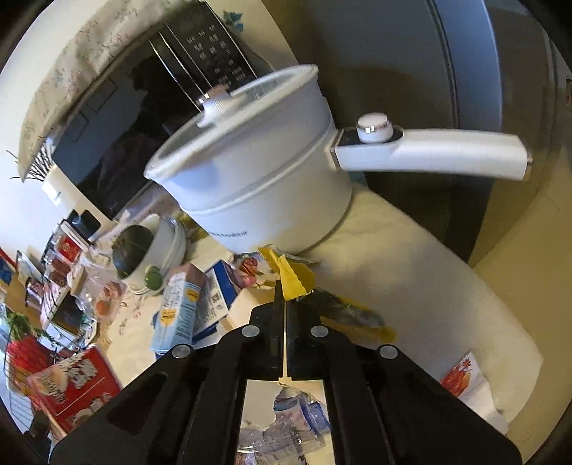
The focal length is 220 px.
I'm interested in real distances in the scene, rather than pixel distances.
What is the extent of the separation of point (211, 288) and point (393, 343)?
0.730 feet

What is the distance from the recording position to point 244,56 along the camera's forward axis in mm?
287

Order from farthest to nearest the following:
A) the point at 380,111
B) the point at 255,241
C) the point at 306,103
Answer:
the point at 380,111 → the point at 255,241 → the point at 306,103

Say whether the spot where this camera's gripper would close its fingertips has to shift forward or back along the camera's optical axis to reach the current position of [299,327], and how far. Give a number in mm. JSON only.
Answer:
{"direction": "back", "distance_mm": 46}

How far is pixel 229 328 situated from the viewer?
6.83 inches

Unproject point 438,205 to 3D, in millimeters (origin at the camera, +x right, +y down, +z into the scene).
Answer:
(278, -51, 330)

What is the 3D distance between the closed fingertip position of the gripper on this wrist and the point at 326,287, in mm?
111

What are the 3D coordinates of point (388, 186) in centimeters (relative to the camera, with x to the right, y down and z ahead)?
(25.6, -11.8, 49.8)

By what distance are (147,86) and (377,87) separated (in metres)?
0.401

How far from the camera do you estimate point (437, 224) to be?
1.183 feet

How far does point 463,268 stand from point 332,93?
1.686ft

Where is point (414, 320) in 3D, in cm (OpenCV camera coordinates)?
(11.7, 7.9, 16.4)

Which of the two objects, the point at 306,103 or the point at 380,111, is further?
the point at 380,111

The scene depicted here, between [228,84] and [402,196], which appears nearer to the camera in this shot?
[228,84]

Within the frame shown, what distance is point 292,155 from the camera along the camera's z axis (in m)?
0.183

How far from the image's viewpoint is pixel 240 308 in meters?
0.173

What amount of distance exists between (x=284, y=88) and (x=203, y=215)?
146 millimetres

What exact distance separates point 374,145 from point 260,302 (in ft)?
0.544

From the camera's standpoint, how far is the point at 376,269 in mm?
215

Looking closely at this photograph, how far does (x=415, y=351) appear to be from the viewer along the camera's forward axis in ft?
0.481

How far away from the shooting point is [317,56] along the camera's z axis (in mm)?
403

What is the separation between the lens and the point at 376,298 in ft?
0.641

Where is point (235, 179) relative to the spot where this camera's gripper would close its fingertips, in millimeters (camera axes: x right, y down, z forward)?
(-43, -82, 49)

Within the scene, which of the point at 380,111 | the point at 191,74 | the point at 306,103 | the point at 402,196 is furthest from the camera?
the point at 402,196

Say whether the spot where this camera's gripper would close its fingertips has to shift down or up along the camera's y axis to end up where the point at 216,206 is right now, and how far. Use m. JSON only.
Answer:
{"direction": "up", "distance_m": 0.062}

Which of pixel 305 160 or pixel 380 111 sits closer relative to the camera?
pixel 305 160
